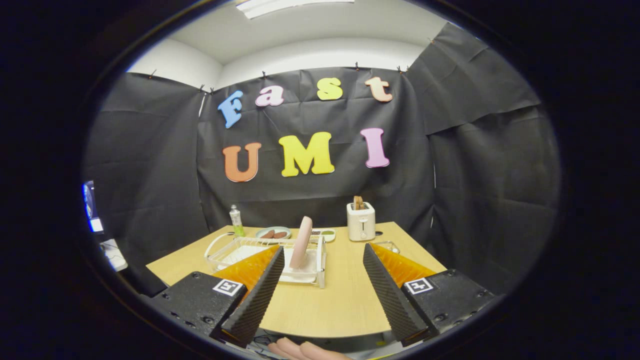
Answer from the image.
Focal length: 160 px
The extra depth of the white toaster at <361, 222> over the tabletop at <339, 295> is 35.1 centimetres.
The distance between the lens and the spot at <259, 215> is 102.2 centimetres.
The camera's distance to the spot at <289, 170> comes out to 102.6 centimetres.
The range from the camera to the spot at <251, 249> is 57.7 centimetres.
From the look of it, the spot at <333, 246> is 64.3 centimetres from the camera.
